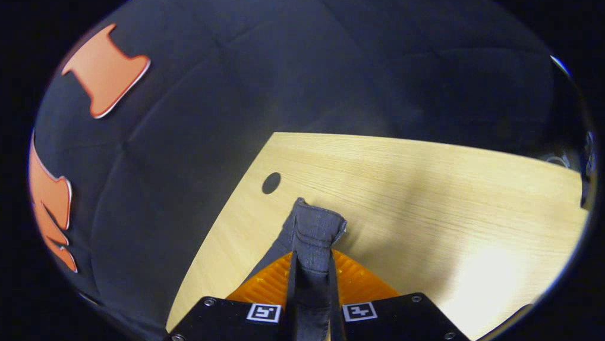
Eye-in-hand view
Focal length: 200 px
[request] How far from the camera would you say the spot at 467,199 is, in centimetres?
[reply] 12 centimetres.
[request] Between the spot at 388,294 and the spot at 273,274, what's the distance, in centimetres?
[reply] 7 centimetres.
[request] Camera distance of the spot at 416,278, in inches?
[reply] 4 inches.
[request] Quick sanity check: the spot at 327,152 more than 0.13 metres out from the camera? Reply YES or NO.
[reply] YES.
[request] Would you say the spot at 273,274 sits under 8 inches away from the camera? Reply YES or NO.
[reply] YES.
